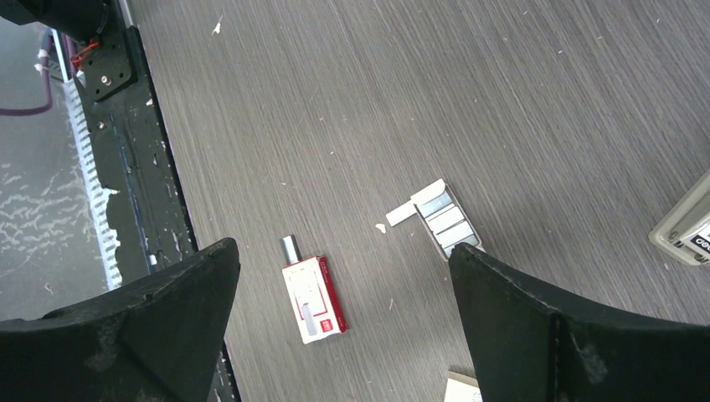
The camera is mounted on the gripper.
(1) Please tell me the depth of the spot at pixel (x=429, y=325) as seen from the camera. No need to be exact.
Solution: Roughly 0.30 metres.
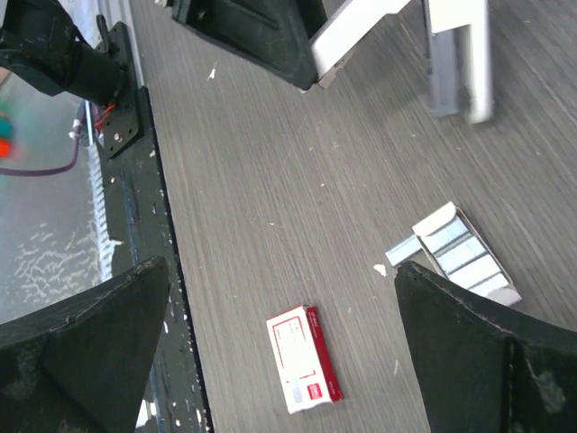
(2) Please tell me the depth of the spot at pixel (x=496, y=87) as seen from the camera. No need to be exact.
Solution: Roughly 0.25 metres.
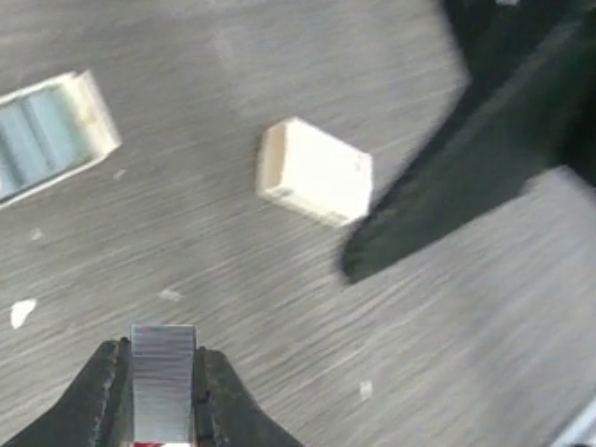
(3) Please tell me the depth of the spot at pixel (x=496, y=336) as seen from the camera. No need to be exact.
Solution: Roughly 0.48 metres.
